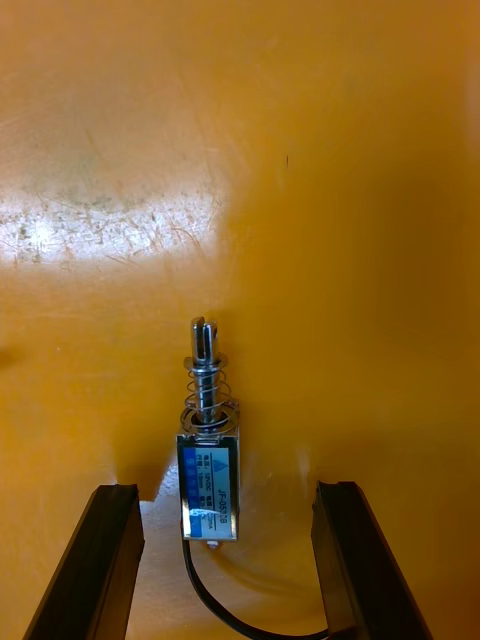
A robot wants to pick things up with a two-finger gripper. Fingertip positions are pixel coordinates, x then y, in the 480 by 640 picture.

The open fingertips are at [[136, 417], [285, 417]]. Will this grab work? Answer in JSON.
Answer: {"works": true}

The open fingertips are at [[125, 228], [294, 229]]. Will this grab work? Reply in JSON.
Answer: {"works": false, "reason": "misses"}

